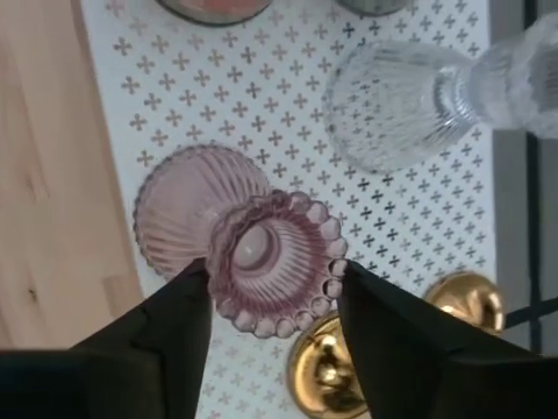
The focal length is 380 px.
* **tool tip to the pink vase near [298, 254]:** 1.5 cm
